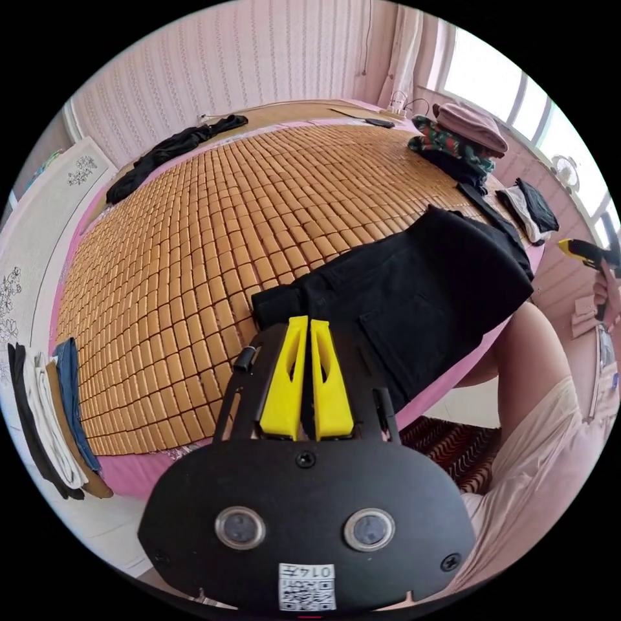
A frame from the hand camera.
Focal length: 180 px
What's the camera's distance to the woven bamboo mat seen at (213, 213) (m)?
0.38
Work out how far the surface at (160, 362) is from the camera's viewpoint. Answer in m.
0.26
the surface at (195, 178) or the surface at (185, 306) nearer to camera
surface at (185, 306)
